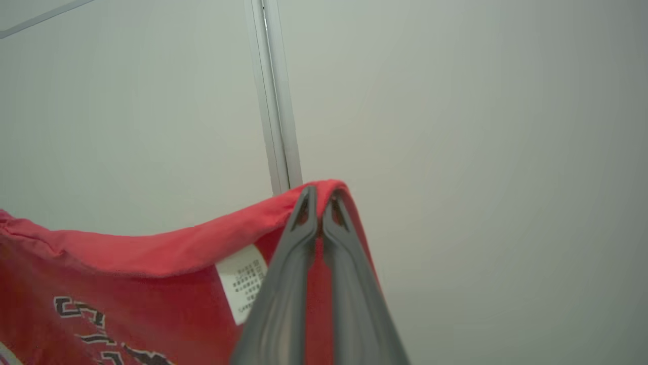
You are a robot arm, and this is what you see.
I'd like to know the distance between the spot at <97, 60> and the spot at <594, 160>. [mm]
About 1147 mm apart.
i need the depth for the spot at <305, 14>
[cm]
It's roughly 53.2 cm from the lens.
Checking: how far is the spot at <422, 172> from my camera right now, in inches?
20.0 in, roughly.
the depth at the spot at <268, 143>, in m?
Roughly 0.560 m.
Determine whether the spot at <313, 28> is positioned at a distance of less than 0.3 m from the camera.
Nope.
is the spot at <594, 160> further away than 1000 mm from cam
Nope.
